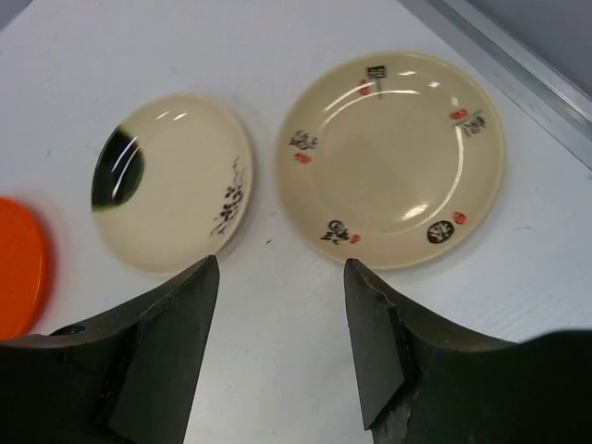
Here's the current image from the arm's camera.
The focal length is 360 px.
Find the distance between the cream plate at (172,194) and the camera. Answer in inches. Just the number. 11.9
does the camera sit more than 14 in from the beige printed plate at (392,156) No.
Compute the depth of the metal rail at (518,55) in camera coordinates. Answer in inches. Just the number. 10.0
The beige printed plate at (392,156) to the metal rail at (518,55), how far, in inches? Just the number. 4.6
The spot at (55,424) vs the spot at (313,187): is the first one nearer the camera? Yes.
